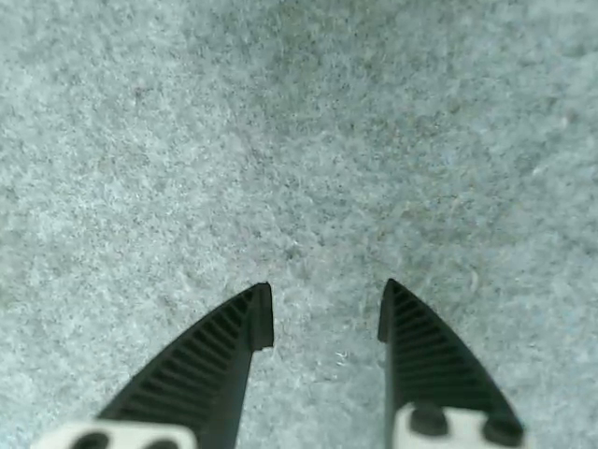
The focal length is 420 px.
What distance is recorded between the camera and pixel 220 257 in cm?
18.9

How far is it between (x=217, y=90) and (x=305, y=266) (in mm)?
83

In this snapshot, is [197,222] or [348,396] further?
[348,396]

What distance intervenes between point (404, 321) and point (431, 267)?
0.09 m

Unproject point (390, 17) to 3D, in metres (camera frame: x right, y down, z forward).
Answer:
(0.033, -0.076, 0.155)

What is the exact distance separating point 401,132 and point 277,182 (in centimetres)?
5.4

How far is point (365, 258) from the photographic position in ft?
0.62

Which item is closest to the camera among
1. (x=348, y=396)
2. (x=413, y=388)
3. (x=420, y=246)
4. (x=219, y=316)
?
(x=413, y=388)

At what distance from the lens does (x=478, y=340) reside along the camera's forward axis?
0.675 feet

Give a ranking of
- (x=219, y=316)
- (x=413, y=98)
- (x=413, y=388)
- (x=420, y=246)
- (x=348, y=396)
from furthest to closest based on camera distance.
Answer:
(x=348, y=396)
(x=420, y=246)
(x=413, y=98)
(x=219, y=316)
(x=413, y=388)

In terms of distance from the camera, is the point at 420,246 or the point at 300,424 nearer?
the point at 420,246

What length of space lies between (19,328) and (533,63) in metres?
0.25

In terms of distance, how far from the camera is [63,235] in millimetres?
185

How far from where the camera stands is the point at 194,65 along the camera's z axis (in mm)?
160

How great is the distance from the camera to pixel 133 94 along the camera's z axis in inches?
6.46

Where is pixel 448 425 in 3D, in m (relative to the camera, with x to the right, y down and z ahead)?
(0.024, 0.032, 0.069)

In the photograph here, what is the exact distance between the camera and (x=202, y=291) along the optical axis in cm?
19.5

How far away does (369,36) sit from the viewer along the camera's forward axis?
0.16 m

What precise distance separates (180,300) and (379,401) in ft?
0.37

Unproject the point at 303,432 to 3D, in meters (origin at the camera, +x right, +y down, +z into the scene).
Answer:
(0.002, 0.110, 0.226)

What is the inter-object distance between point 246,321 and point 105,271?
10.6 centimetres

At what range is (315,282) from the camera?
7.62 inches

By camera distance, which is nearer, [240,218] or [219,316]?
[219,316]
